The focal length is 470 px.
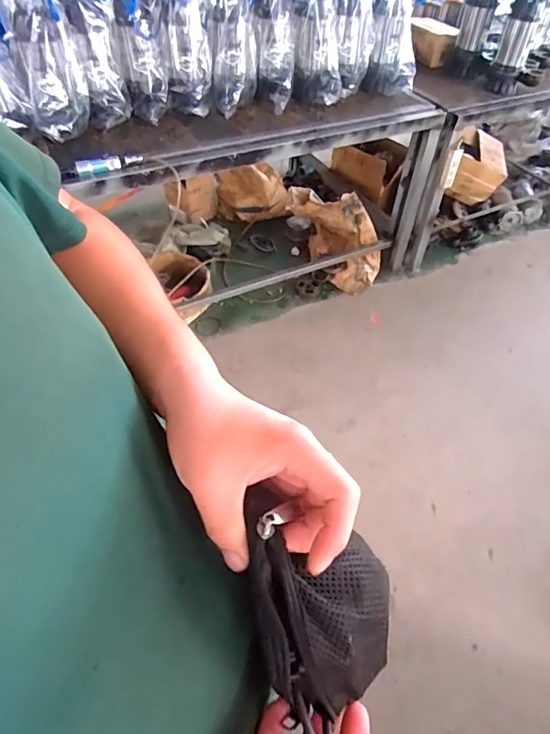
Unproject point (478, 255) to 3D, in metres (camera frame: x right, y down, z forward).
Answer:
(1.064, -0.583, 2.344)

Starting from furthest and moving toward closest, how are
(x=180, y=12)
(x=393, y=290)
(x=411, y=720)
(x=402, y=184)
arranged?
(x=393, y=290), (x=402, y=184), (x=180, y=12), (x=411, y=720)

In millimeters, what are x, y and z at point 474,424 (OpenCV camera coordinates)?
(816, 230, 1892)

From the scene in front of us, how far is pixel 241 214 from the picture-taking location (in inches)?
95.68

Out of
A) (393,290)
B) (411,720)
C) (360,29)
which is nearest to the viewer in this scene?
(411,720)

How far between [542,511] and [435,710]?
2.547 feet

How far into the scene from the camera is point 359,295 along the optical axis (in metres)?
2.153

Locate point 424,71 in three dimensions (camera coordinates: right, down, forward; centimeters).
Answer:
(65.3, -128.7, 190.0)

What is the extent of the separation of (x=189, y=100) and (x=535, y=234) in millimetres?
2014

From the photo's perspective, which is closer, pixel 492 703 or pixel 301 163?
pixel 492 703

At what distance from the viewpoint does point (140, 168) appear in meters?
1.356

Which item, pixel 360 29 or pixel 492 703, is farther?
pixel 360 29

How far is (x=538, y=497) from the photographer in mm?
1715

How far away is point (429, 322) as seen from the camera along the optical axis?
2.113 m

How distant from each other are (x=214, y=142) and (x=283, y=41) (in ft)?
1.549

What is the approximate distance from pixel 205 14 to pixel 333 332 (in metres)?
1.286

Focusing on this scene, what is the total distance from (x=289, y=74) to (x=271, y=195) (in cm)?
79.4

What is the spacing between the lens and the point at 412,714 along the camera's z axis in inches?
49.90

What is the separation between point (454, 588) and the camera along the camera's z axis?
5.041 ft

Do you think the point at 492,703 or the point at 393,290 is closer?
the point at 492,703

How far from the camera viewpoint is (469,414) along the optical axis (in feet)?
6.286

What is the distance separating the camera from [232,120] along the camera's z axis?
5.111 ft

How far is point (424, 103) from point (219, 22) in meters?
0.814
